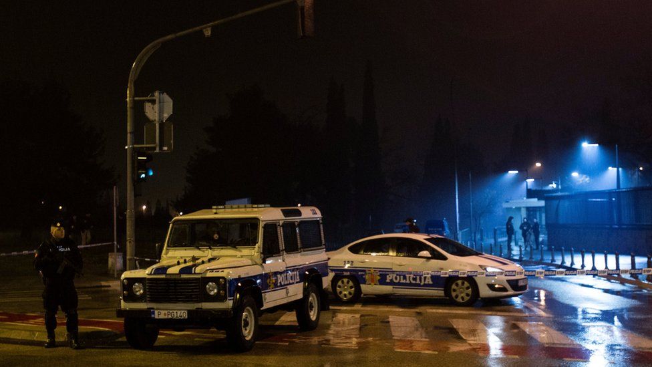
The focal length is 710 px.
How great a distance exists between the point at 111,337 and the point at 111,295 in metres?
8.15

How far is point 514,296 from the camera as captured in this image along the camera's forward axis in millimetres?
15531

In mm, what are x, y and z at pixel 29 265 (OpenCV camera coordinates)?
(-13477, 3729, 32375)

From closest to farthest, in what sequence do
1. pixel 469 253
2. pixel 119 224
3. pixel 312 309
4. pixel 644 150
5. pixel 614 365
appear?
pixel 614 365
pixel 312 309
pixel 469 253
pixel 644 150
pixel 119 224

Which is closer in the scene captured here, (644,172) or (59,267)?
(59,267)

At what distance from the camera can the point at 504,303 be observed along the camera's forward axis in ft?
52.1

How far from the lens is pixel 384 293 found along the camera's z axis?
52.9ft

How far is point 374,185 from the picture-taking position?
7919 centimetres

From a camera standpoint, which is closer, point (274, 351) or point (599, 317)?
point (274, 351)

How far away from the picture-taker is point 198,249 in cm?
1131

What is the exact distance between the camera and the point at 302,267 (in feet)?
39.7

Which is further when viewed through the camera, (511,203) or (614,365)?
(511,203)

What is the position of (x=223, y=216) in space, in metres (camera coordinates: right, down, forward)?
(-1.64, 0.52, 11.42)

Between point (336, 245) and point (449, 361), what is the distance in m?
51.2

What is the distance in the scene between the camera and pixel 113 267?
83.5 feet

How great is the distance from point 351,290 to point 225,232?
5.70 metres

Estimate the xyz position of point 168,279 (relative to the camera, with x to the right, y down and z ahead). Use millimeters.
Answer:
(-2201, 1340, 9938)

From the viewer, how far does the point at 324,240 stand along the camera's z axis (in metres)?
13.7

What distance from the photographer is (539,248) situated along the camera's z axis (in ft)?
132

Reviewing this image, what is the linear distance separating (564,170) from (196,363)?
71850 millimetres

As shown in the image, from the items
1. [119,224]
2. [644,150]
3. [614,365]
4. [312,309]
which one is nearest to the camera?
[614,365]

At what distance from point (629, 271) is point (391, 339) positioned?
32.0 ft

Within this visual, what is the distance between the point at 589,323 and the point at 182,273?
7245 mm
